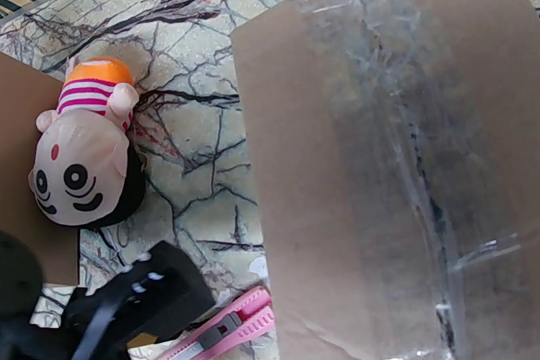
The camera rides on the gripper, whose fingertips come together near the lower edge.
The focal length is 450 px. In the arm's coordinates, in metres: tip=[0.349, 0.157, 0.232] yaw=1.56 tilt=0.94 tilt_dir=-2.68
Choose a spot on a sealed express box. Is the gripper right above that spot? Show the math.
Sealed express box: pixel (425, 157)
Where the gripper would land: (318, 320)
Offset right in the picture ≈ 0.042 m
Offset up in the picture ≈ 0.052 m
Picture right, in the arm's axes = (cos(yaw), sin(yaw)) = (cos(1.56), sin(1.56)) = (0.011, 1.000)
Picture up, in the arm's axes = (-sin(yaw), cos(yaw)) = (-1.000, 0.011)
Move = offset right × picture right + offset up × picture up = 0.042 × (0.011, 1.000) + 0.052 × (-1.000, 0.011) = (-0.052, 0.043) m
Target = tip + move = (0.349, 0.157) + (-0.052, 0.043) = (0.297, 0.200) m
Length of the move = √((-0.052)² + 0.043²) = 0.067 m
Lined up (within 0.02 m)? 0.067 ≥ 0.02, so no
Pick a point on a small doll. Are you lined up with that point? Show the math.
Small doll: pixel (85, 163)
Where the gripper would land: (318, 320)
Offset right in the picture ≈ -0.224 m
Offset up in the picture ≈ 0.109 m
Picture right, in the arm's axes = (cos(yaw), sin(yaw)) = (cos(1.56), sin(1.56)) = (0.011, 1.000)
Picture up, in the arm's axes = (-sin(yaw), cos(yaw)) = (-1.000, 0.011)
Move = offset right × picture right + offset up × picture up = -0.224 × (0.011, 1.000) + 0.109 × (-1.000, 0.011) = (-0.111, -0.223) m
Target = tip + move = (0.349, 0.157) + (-0.111, -0.223) = (0.238, -0.066) m
Length of the move = √((-0.111)² + (-0.223)²) = 0.249 m
Lined up (within 0.02 m)? 0.249 ≥ 0.02, so no
